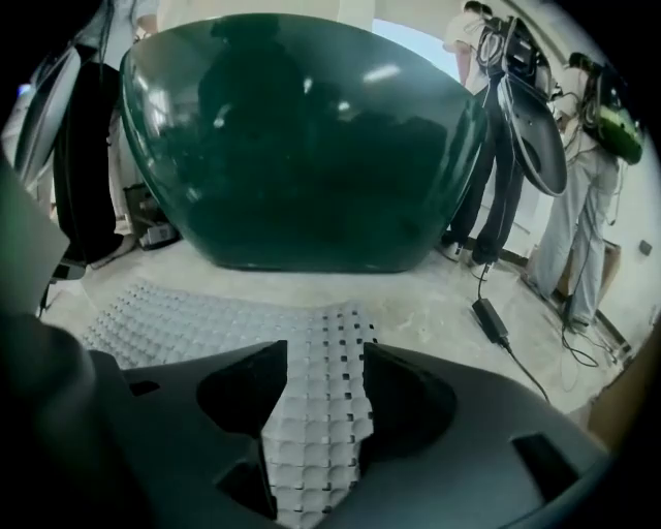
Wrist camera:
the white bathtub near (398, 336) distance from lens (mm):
no white bathtub in this image
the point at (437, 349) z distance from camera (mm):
243
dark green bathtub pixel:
(300, 133)
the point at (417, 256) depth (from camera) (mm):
433
